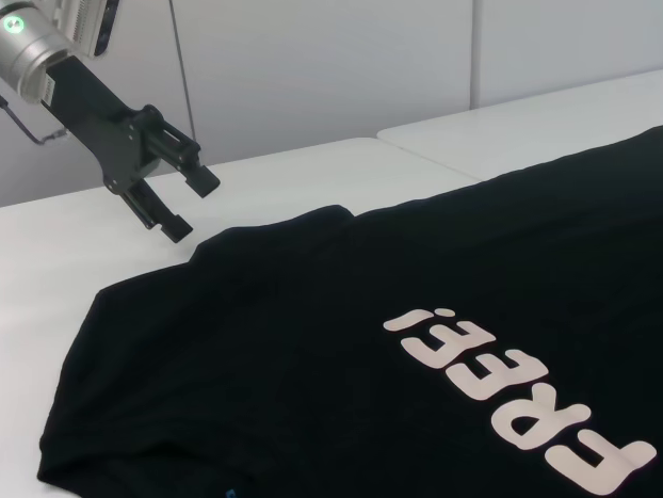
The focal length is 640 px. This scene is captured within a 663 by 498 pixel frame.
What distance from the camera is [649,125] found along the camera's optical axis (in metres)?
0.802

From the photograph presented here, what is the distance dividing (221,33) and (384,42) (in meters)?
0.218

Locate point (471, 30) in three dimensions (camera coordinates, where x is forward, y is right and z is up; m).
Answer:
(0.912, 0.197, 0.307)

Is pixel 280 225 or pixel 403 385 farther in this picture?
pixel 280 225

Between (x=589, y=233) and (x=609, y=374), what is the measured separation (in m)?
0.202

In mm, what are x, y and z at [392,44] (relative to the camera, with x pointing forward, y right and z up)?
(882, 84, 279)

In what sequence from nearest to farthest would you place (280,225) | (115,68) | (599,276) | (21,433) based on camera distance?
(21,433), (599,276), (280,225), (115,68)

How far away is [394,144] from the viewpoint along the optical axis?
2.693 ft

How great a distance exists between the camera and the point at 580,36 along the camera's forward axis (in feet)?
3.219

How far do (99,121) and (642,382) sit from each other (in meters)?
0.390

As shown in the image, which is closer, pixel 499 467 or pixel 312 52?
pixel 499 467

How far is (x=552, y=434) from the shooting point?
0.320 meters

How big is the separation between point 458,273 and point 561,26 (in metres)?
0.639

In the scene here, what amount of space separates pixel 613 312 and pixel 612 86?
2.299 ft

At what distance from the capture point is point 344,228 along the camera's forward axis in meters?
0.563

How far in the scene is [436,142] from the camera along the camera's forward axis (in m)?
0.813

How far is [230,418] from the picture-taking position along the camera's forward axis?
1.147 ft

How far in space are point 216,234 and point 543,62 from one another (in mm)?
627

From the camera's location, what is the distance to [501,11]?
2.995 ft

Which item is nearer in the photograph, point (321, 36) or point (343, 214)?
point (343, 214)

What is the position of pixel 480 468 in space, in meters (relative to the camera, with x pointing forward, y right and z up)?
(0.304, 0.070, -0.103)

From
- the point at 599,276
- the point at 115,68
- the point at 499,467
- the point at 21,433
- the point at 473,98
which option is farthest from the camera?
the point at 473,98

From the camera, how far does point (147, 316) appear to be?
455 millimetres
